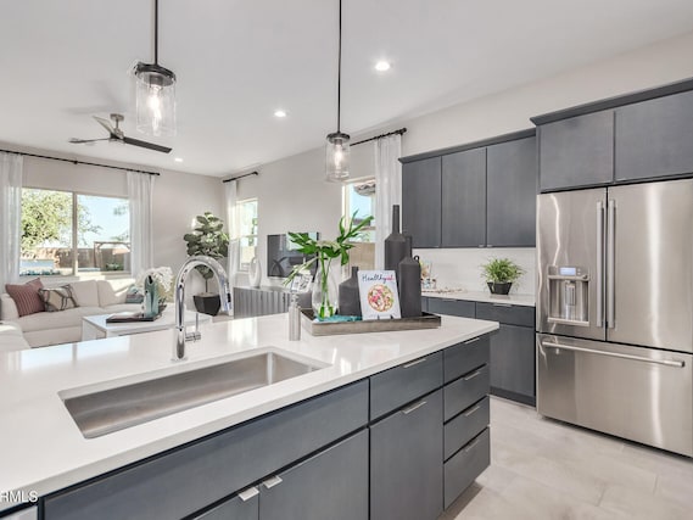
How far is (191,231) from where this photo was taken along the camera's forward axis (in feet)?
23.9

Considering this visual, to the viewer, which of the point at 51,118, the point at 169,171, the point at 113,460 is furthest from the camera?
the point at 169,171

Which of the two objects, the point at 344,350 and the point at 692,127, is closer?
the point at 344,350

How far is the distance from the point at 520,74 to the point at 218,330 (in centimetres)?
333

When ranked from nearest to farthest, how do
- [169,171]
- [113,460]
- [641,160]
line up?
1. [113,460]
2. [641,160]
3. [169,171]

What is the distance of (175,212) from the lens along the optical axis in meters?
7.09

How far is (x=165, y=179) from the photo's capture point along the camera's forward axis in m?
6.94

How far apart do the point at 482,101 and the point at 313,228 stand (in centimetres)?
293

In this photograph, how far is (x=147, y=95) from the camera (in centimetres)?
161

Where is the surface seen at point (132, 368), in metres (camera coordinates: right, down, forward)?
(-0.69, 0.35, 1.19)

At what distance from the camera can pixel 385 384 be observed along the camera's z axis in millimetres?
1334

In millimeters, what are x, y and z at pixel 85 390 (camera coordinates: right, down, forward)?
(-732, 366, 1041)

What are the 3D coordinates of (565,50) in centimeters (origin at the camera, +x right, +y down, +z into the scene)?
(171, -164, 296)

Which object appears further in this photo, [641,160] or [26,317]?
[26,317]

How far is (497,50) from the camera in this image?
2.95 m

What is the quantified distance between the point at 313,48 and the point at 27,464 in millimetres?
3044

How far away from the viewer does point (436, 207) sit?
3.88 meters

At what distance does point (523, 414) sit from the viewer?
117 inches

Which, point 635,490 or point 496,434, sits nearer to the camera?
point 635,490

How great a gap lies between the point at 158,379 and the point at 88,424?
213 millimetres

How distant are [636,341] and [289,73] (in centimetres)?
336

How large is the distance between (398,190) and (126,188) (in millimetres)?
4891

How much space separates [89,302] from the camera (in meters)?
5.23
